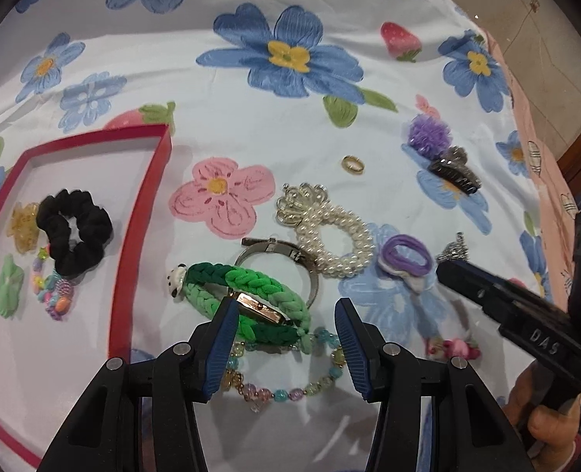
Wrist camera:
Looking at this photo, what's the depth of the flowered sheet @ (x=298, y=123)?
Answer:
23.9 cm
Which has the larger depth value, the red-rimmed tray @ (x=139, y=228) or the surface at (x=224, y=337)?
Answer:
the red-rimmed tray @ (x=139, y=228)
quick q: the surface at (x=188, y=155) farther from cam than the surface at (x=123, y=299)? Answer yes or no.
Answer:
yes
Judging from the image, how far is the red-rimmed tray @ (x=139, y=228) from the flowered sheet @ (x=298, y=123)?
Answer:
18.8 cm
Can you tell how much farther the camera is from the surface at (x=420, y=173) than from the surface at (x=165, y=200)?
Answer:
9.9 cm
